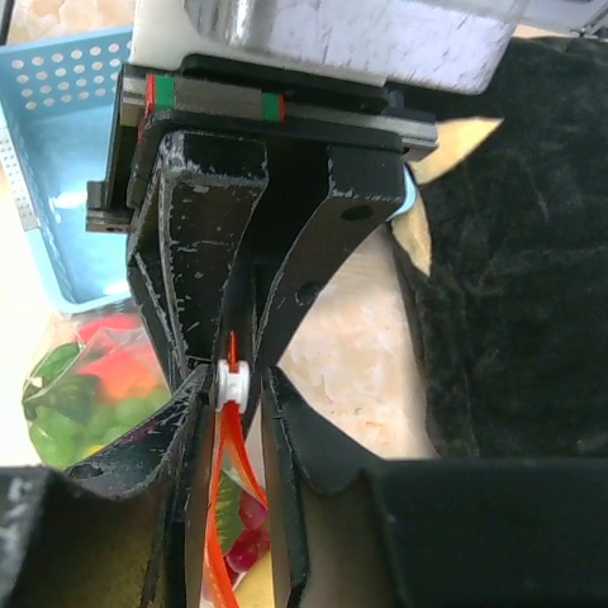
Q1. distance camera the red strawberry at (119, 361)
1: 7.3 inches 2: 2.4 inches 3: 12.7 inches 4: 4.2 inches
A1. 3

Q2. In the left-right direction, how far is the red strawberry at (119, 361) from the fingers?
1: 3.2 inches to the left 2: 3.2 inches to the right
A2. 1

